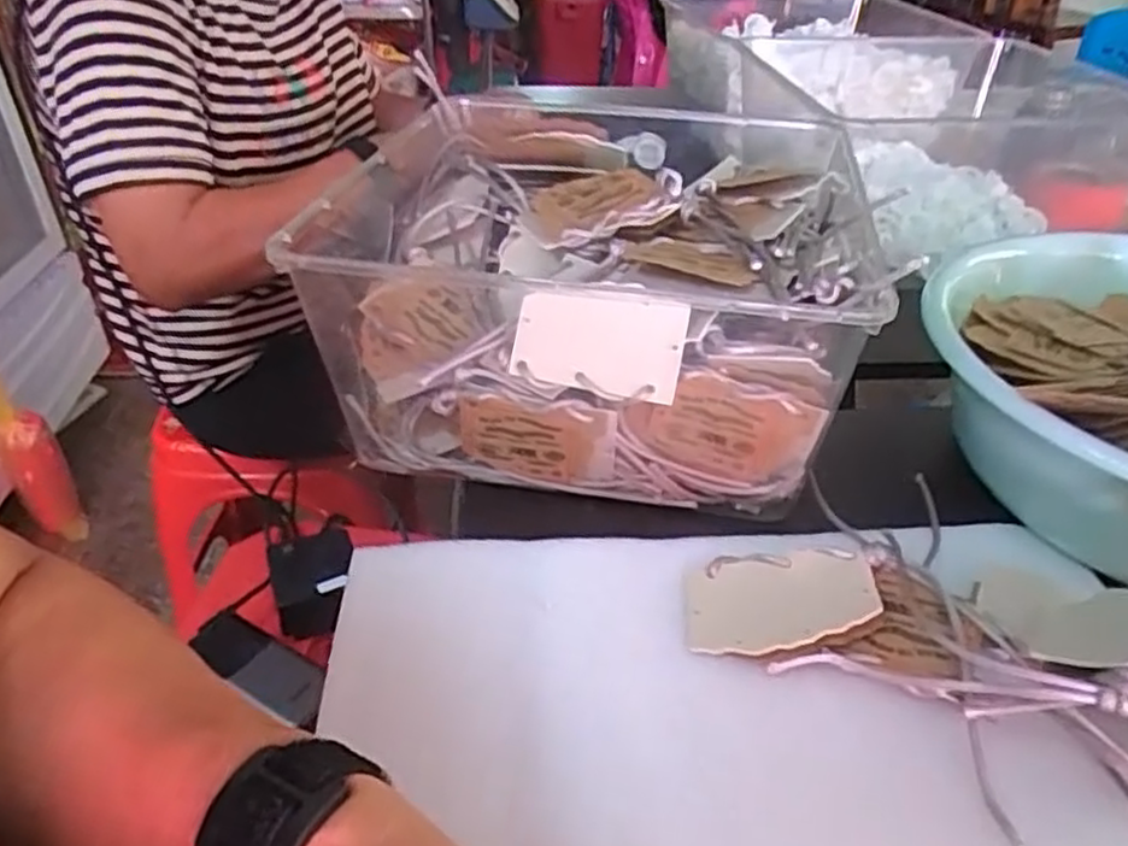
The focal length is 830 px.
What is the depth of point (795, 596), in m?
0.382
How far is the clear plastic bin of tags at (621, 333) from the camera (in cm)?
53.7
